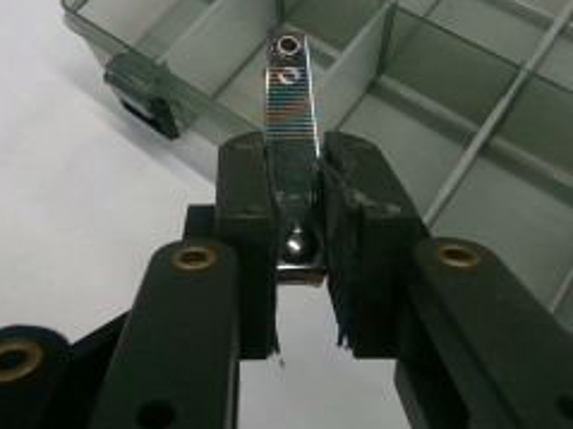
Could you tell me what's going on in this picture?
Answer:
A gripper is holding a small, shiny metal item that looks like a nail clipper between its jaws. Behind it, a see-through divided box sits on a pale surface, and the compartments in view look empty.
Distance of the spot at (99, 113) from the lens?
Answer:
20.8 cm
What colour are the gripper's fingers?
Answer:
They are black, with brass-coloured rings at the joints.
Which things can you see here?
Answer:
I can see a pair of gripper jaws, a shiny nail clipper and a clear plastic box with compartments.
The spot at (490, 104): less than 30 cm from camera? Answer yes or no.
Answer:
Yes
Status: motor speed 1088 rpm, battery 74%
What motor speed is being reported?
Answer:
1088 rpm
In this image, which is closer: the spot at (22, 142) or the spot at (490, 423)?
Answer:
The spot at (490, 423)
